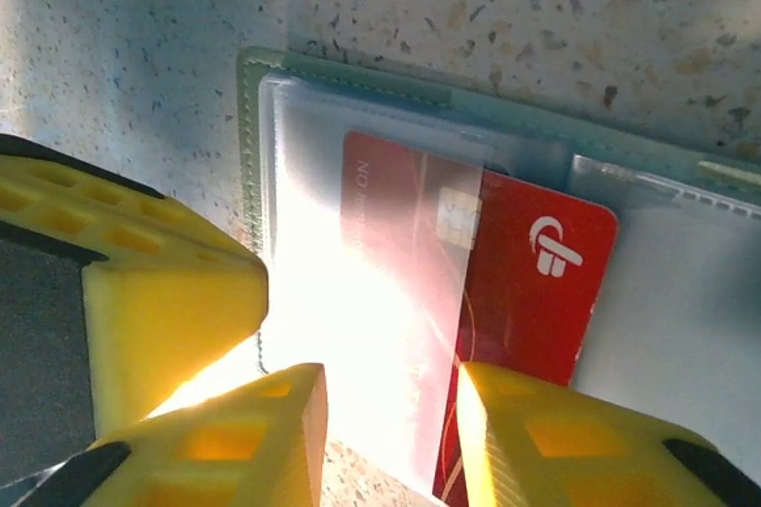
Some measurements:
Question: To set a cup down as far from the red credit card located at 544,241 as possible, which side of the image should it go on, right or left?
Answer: left

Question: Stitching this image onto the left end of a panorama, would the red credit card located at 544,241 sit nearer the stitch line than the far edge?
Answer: yes

